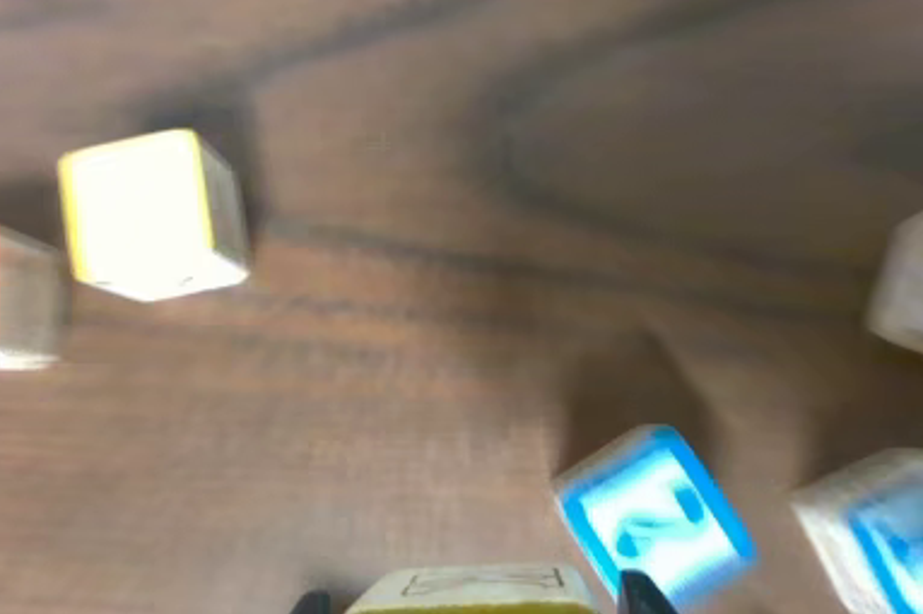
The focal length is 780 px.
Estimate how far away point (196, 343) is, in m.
0.204
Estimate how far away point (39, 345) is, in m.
0.196
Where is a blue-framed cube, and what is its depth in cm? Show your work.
Location: (651, 521)
Endpoints: (592, 561), (714, 485)
Size in the image = sqrt((714 - 592)^2 + (561 - 485)^2) = 144 px
Physical size ≈ 3.0 cm
Distance = focal length * physical size / size in the image = 780 * 3.0 / 144 = 16.2 cm
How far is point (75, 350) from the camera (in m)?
0.206
